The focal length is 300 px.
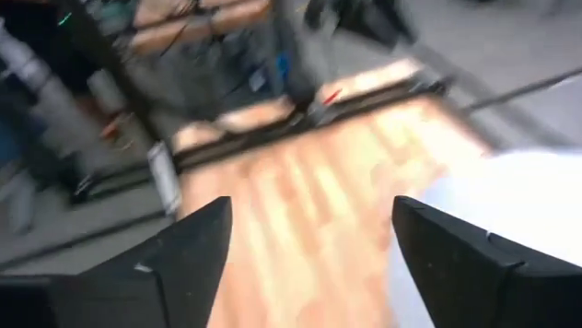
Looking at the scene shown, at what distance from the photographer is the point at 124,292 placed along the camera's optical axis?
0.155 feet

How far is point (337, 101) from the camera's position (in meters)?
0.862

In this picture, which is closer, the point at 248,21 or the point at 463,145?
the point at 463,145

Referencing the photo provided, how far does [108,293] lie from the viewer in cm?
4.3

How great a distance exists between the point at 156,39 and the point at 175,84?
390mm

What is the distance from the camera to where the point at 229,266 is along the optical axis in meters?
0.582

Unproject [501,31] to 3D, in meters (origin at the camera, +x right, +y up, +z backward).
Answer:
(1.885, 1.182, -2.638)

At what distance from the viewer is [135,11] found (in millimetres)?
1673

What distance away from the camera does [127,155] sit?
84.84 inches

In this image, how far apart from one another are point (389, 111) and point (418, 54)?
2093 mm

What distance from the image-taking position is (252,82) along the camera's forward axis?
2151 mm

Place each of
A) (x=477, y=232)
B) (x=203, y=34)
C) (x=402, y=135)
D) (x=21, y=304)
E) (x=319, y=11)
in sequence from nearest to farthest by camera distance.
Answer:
(x=21, y=304) < (x=477, y=232) < (x=319, y=11) < (x=402, y=135) < (x=203, y=34)

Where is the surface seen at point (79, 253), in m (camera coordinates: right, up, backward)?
(-1.186, -0.504, -1.676)

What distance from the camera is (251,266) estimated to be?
1.891 ft

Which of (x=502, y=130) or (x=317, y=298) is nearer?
(x=317, y=298)

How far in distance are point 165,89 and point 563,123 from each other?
2.451 metres

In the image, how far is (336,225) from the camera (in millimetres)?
612

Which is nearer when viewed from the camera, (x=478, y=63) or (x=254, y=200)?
(x=254, y=200)

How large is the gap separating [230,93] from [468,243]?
2.161 metres

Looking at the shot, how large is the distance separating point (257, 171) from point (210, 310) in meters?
0.661

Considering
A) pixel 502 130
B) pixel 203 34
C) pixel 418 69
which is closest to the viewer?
pixel 418 69

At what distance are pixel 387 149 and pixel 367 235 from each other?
9.59 inches

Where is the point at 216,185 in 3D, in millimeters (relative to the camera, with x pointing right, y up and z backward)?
(-181, -53, -733)
